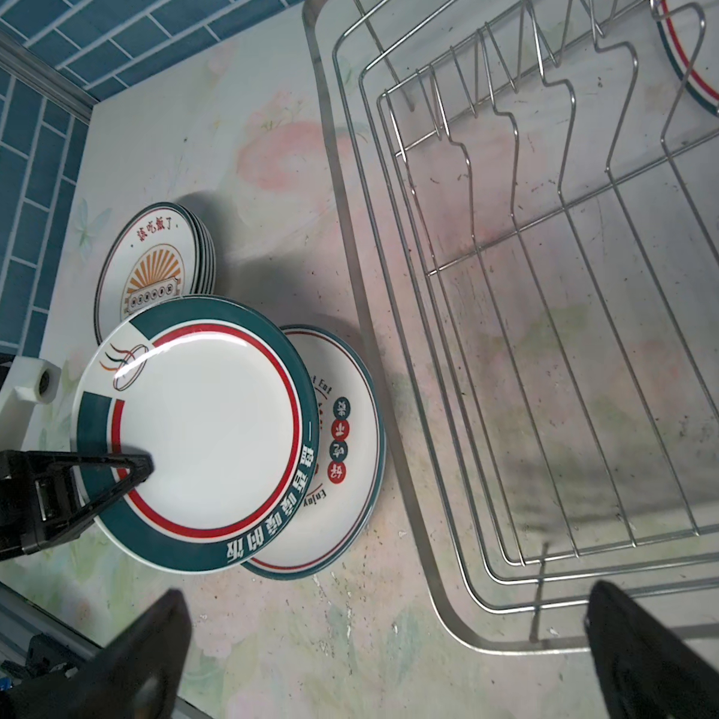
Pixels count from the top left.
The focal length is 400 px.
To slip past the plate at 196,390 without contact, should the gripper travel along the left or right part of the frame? right
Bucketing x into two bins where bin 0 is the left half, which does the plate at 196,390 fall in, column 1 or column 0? column 0
